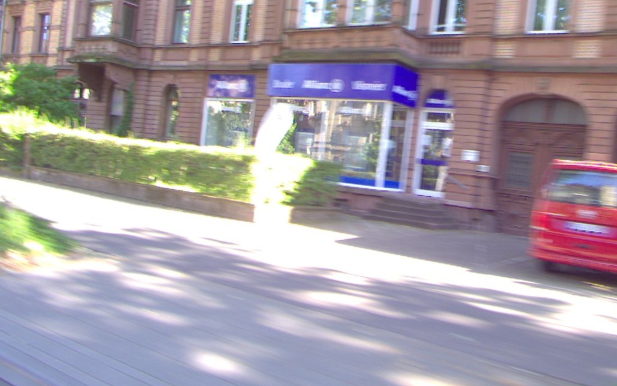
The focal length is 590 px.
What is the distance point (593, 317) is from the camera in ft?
22.0

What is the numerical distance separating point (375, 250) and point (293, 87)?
31.3 feet

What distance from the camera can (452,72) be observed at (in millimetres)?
17148

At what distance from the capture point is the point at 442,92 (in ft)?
57.5

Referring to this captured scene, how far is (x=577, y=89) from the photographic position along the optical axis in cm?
1483

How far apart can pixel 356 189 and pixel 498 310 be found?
10.8 metres

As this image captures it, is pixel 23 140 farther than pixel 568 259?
Yes

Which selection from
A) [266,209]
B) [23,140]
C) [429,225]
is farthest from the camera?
[23,140]

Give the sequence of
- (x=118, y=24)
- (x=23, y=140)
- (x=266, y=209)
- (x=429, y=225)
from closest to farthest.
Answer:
(x=266, y=209), (x=429, y=225), (x=23, y=140), (x=118, y=24)

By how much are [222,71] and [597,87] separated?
1444 centimetres

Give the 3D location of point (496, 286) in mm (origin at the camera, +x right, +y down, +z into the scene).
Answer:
(2750, 1318, 8352)

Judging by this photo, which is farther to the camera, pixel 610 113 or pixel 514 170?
pixel 514 170

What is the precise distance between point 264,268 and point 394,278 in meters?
1.80

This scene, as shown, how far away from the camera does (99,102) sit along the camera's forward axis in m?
29.0

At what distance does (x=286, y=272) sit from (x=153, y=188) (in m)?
8.96

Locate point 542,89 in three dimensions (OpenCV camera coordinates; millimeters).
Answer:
(6389, -2735, 15431)

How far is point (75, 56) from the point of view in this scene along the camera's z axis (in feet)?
91.9

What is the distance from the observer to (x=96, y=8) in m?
27.9

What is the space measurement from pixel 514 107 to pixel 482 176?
7.30 ft

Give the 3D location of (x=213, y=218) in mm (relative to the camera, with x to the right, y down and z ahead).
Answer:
(-2034, 555, 13719)

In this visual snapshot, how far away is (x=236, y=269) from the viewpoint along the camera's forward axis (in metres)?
8.04

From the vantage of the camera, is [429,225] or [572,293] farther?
[429,225]

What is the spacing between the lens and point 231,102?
24.7 metres
